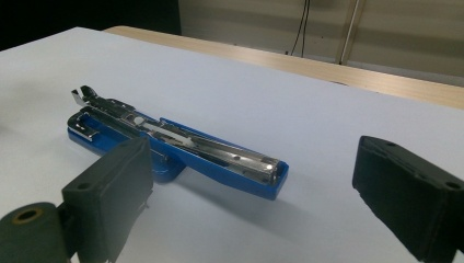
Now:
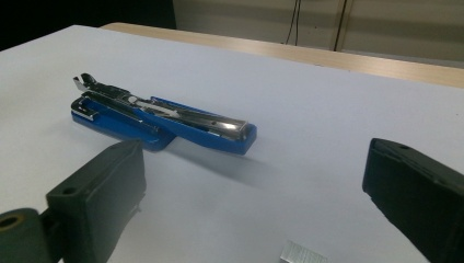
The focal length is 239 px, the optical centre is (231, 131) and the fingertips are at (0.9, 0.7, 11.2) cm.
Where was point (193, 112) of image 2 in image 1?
[209, 141]
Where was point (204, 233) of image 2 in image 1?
out of view
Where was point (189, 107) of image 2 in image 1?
[204, 134]
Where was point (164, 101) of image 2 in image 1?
[176, 124]
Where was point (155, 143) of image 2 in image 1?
[164, 173]
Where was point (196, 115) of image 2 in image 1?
[214, 145]
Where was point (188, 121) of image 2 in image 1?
[205, 153]
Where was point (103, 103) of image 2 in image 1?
[104, 122]
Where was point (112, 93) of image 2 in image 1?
[115, 111]
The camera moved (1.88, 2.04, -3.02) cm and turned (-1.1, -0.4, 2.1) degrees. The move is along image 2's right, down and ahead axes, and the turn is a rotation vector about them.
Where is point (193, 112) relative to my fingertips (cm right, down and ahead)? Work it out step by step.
Same point in image 1: (209, 141)
Lens distortion: small
Corrected for the turn = (209, 141) rotated by (1.1, 0.4, -2.1) degrees = (211, 137)
Disparity in y = 137 − 112 = 25 px
Pixels from centre = 137 − 131 = 6 px
Depth = (focal length × move down − pixels from centre × move ahead) ÷ disparity = (239 × 2.04 − 6 × (-3.02)) ÷ 25 = (487.56 − (-18.12)) ÷ 25 = 505.68 ÷ 25 = 20.2 cm
Right of the camera = (x − centre x) × depth ÷ focal length = (193 − 231) × 20.2 ÷ 239 = -3.2 cm
Down from the camera = (y − centre y) × depth ÷ focal length = (112 − 131) × 20.2 ÷ 239 = -1.6 cm
Offset = (right, down, depth) − fingertips = (-3.2, -1.6, 20.2) − (0.9, 0.7, 11.2) = (-4.1, -2.3, 9.0) cm
Between the fingers? no
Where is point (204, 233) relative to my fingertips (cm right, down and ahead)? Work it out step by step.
Same point in image 1: out of view, so can't triangulate
Estimated depth ≈ 15.7 cm
Right of the camera = (x − centre x) × depth ÷ focal length = (204 − 231) × 15.7 ÷ 239 = -1.8 cm
Down from the camera = (y − centre y) × depth ÷ focal length = (233 − 131) × 15.7 ÷ 239 = 6.7 cm
Offset = (right, down, depth) − fingertips = (-1.8, 6.7, 15.7) − (0.9, 0.7, 11.2) = (-2.7, 6.0, 4.5) cm
Between the fingers? no
